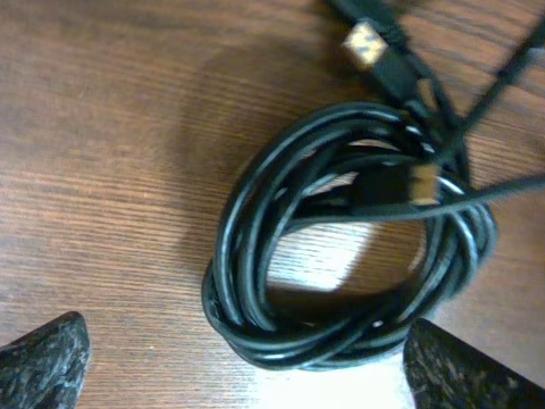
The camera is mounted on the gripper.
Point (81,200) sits 0.14 metres from the camera.
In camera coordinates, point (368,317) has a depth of 0.17 metres.
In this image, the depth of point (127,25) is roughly 0.12 metres.
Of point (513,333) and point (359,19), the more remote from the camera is point (513,333).
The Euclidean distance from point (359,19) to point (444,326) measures 0.16 metres.
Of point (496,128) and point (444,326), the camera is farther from point (444,326).
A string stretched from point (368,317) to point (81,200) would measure 0.13 metres.
